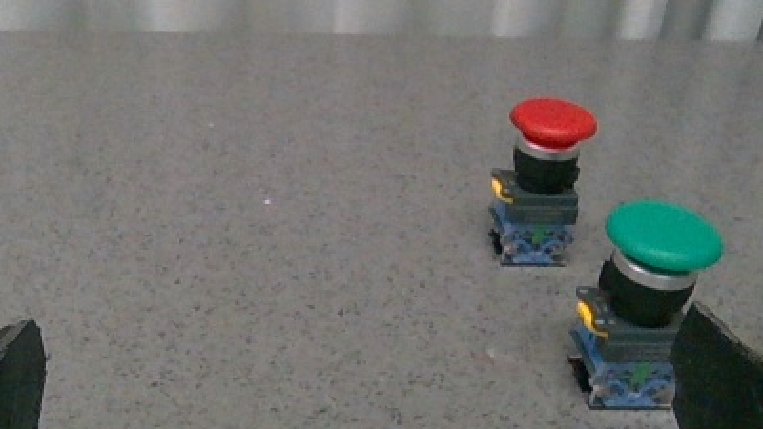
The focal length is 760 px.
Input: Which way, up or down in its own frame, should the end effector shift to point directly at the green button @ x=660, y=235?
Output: down
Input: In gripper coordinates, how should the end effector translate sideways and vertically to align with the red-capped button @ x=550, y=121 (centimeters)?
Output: 11.5 centimeters right; 8.0 centimeters down
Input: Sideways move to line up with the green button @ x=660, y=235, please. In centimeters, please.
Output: 12.6 centimeters right
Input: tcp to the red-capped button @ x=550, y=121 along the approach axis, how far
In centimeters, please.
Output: 23.2 centimeters
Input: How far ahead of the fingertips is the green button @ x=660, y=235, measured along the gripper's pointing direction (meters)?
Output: 0.142 meters
